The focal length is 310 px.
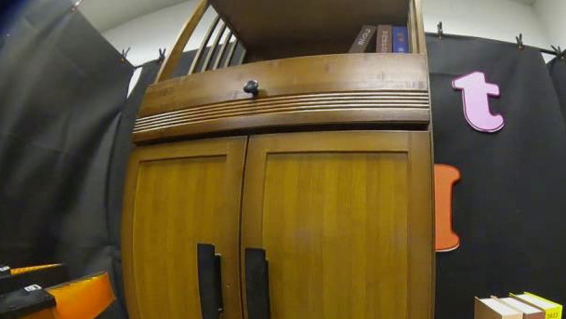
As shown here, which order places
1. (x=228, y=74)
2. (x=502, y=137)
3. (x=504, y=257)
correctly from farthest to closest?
(x=502, y=137), (x=504, y=257), (x=228, y=74)

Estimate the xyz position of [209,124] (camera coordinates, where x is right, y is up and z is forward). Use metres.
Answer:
(-0.134, 0.073, 0.523)

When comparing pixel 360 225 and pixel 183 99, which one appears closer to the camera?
pixel 360 225

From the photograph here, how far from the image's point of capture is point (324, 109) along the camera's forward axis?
1.500 feet

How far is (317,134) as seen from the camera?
453 millimetres

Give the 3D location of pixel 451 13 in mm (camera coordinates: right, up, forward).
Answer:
(1124, 1349, 1771)

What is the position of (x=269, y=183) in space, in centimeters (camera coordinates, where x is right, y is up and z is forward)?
(-2.2, -4.1, 45.7)

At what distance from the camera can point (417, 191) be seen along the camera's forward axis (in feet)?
1.214

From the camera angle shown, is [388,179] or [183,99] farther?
[183,99]

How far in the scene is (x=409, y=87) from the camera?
427mm

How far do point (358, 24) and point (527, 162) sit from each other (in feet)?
2.571

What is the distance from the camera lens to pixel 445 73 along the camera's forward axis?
3.278 ft

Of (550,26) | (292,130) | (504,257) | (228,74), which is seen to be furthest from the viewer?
(550,26)

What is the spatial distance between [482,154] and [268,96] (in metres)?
0.772

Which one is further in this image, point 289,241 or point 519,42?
point 519,42

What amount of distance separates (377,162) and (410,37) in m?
0.461

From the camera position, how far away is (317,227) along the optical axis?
1.341 ft

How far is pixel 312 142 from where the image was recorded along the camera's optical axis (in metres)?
0.451

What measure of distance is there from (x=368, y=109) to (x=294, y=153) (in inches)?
5.36

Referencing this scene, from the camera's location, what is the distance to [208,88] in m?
0.556

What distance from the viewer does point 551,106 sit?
2.598 feet

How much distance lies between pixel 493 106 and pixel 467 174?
0.339m

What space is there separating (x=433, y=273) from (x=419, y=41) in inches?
18.00
